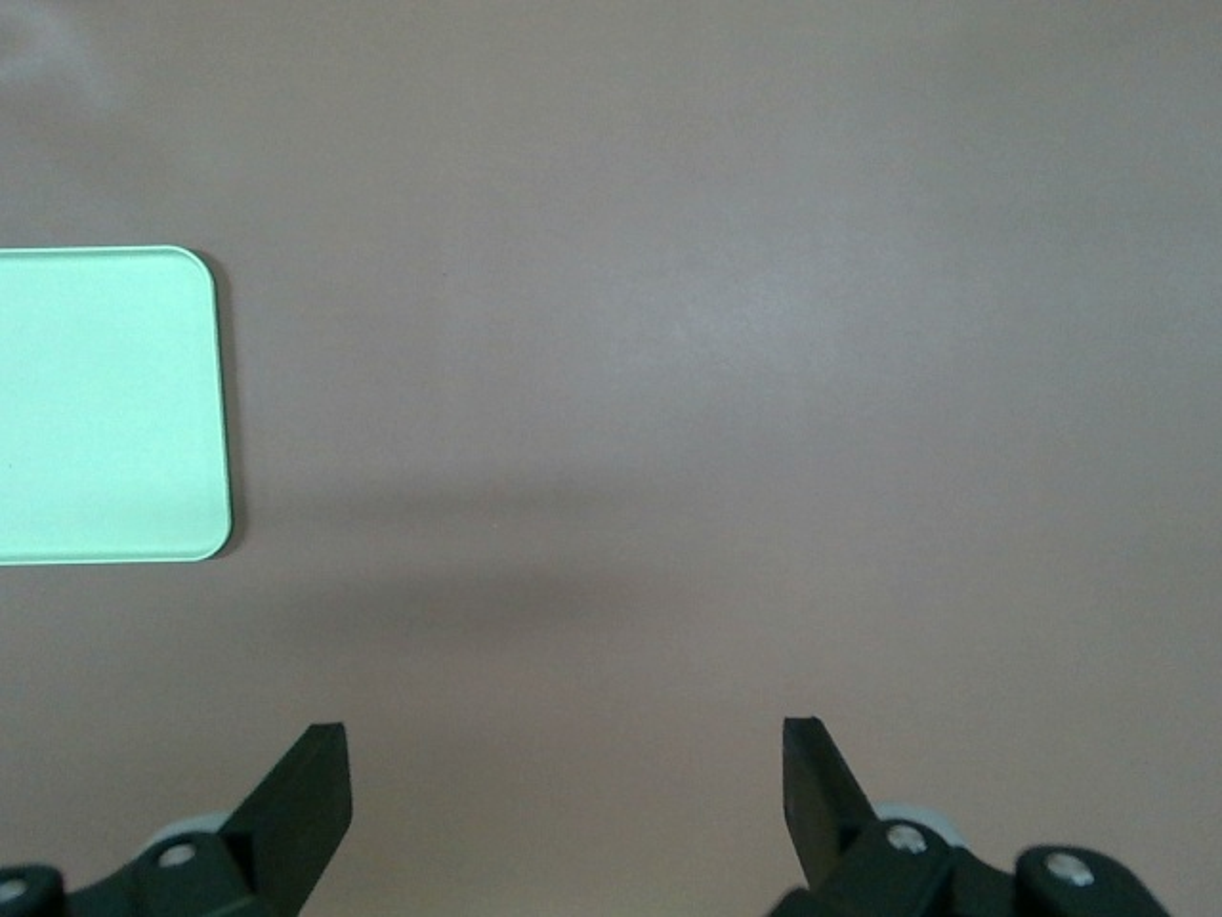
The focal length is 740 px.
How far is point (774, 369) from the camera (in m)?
0.622
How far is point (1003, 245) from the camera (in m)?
0.609
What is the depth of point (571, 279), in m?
0.616
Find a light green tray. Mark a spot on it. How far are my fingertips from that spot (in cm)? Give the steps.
Where the fingertips would meet: pixel (567, 730), depth ≈ 16.4 cm
Light green tray: pixel (111, 409), depth ≈ 62.5 cm
Ahead = object depth - fingertip depth = 62.5 - 16.4 = 46.1 cm
Right of the fingertips ≈ -42.0 cm
Down from the fingertips ≈ -10.4 cm
Distance = √(ahead² + right² + down²) = √(46.1² + (-42.0)² + (-10.4)²) = 63.2 cm
